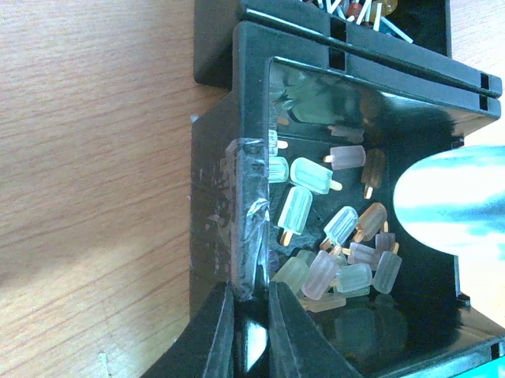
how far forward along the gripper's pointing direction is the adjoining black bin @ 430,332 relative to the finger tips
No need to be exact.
Roughly 4 centimeters ahead of the tips.
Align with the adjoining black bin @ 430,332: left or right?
right
